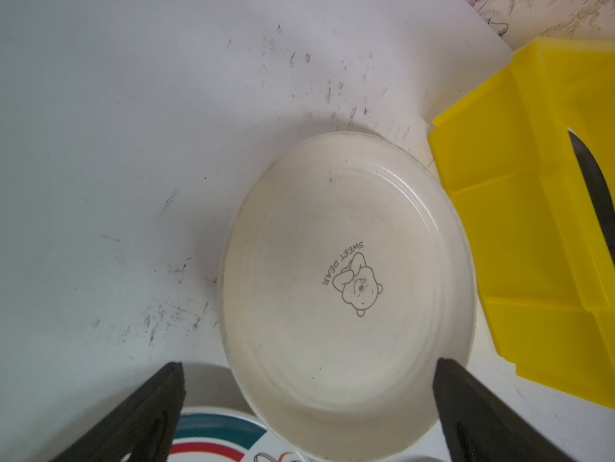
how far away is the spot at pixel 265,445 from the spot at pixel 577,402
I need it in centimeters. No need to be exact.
About 36cm.
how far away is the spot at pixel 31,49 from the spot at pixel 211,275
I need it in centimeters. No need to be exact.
About 15cm.
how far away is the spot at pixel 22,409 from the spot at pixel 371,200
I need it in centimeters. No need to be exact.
About 23cm.
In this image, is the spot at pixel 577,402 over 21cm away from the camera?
Yes.
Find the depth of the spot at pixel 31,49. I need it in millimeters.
About 144mm.
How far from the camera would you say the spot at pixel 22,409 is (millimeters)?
About 123mm.
